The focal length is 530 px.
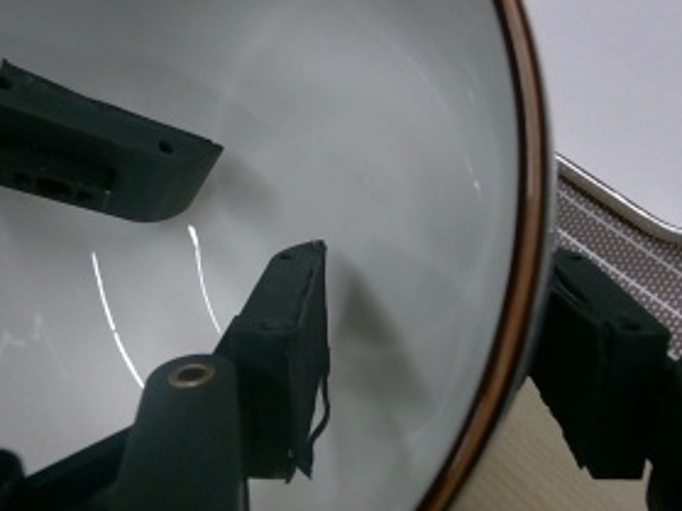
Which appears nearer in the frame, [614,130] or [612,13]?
[614,130]

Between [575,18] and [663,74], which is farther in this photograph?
[575,18]

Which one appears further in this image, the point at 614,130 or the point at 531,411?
the point at 614,130

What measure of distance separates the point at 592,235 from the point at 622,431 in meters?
0.123

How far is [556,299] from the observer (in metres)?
0.080

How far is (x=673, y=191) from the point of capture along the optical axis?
179 mm

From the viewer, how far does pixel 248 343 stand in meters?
0.070

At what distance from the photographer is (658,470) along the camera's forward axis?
6.7 cm

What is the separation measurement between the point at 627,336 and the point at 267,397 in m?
0.048

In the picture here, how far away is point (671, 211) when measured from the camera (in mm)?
176

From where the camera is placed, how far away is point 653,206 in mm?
178

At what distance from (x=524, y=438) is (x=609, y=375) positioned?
0.099 metres

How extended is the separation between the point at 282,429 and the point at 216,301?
0.084m

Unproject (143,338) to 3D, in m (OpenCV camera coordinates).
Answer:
(-0.054, 0.023, 0.152)

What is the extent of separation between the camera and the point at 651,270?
0.170 metres

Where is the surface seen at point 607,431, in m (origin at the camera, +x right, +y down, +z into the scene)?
(0.037, 0.024, 0.071)

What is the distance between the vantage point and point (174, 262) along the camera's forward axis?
15.0 centimetres
